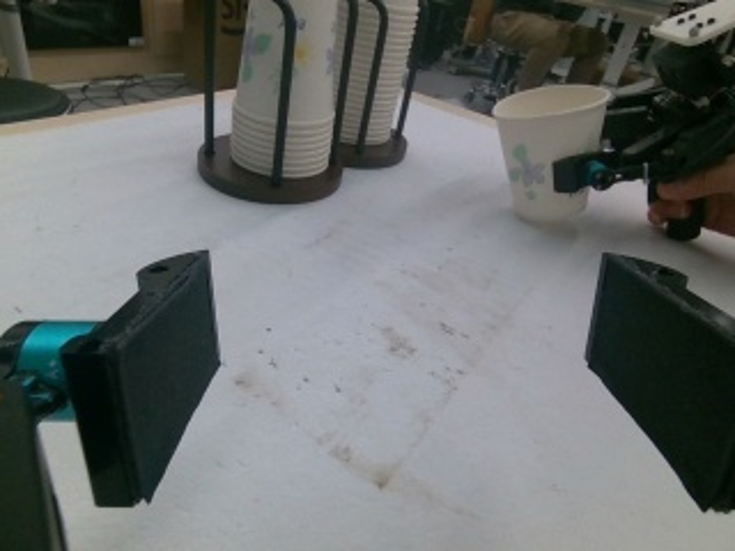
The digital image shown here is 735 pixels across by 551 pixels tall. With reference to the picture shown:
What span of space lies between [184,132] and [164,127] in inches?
0.75

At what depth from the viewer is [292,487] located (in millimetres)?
171

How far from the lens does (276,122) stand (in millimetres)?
314

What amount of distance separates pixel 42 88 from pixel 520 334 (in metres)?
1.18

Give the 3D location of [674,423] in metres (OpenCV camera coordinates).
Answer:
(0.049, 0.024, 0.080)

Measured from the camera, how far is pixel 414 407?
211 millimetres

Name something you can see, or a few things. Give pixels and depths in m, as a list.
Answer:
- cup [550, 148]: 0.339 m

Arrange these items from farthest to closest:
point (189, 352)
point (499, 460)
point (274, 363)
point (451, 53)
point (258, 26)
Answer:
point (451, 53)
point (258, 26)
point (274, 363)
point (499, 460)
point (189, 352)

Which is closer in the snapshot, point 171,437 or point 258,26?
point 171,437

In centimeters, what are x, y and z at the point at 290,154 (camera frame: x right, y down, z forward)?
(-5.2, -8.2, 33.7)

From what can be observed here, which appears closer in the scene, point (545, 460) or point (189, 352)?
point (189, 352)

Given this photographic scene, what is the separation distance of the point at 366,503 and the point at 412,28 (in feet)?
1.14

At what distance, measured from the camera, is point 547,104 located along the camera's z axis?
1.255 ft

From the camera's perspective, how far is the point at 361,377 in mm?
220

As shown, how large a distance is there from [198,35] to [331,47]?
263.1cm

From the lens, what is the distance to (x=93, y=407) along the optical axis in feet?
0.22

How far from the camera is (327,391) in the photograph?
210mm

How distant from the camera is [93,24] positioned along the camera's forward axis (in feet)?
7.93
